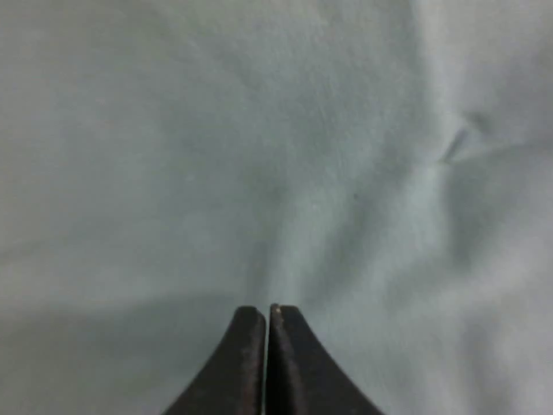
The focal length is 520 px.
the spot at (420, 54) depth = 11.6 cm
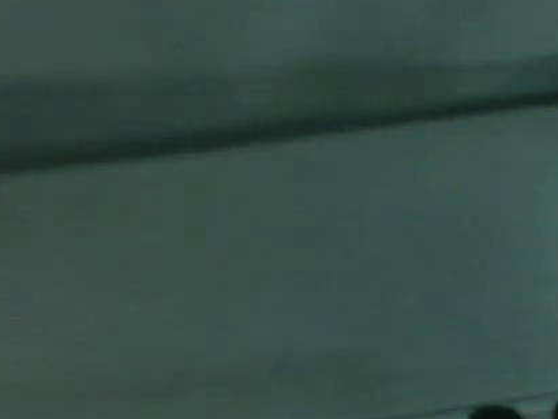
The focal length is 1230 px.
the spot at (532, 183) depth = 14.0 cm
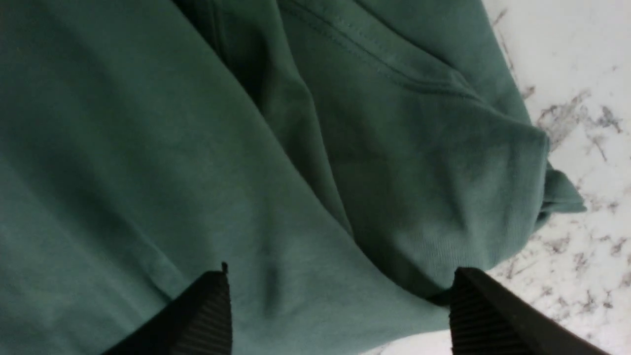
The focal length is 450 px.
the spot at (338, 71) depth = 16.4 cm
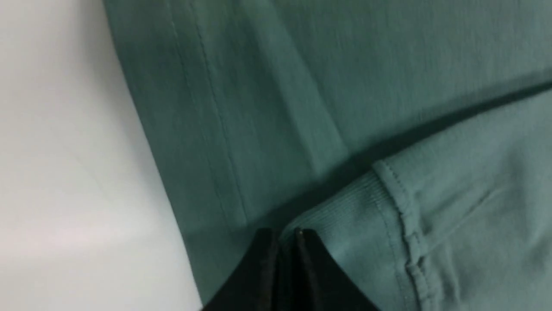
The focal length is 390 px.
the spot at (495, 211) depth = 13.3 cm
